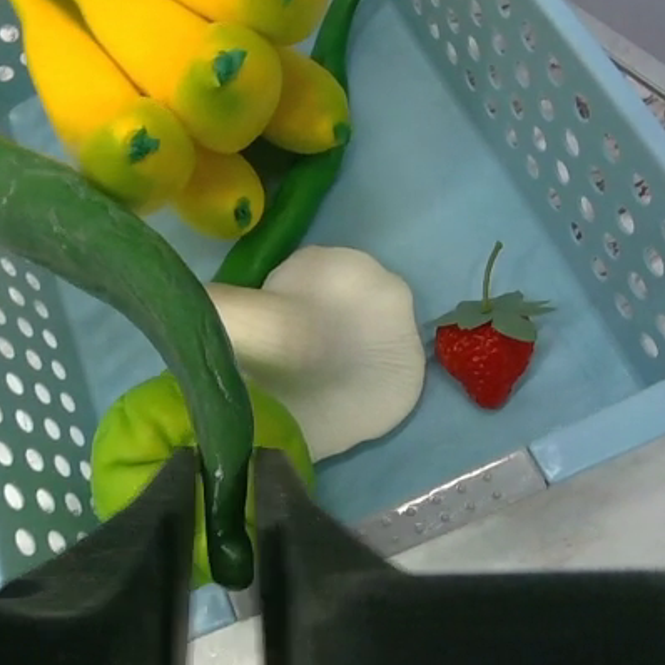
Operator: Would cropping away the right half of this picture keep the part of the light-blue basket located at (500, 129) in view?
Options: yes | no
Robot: no
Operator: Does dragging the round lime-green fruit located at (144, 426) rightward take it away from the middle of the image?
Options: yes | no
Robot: no
